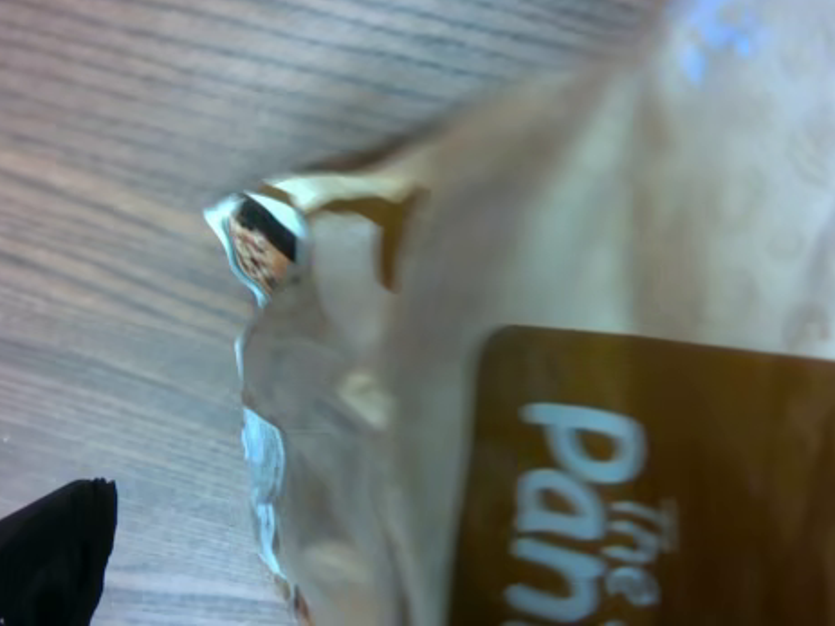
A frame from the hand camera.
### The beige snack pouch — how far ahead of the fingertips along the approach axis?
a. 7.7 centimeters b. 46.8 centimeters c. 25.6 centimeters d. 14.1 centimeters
d.

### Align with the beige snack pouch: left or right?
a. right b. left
a.

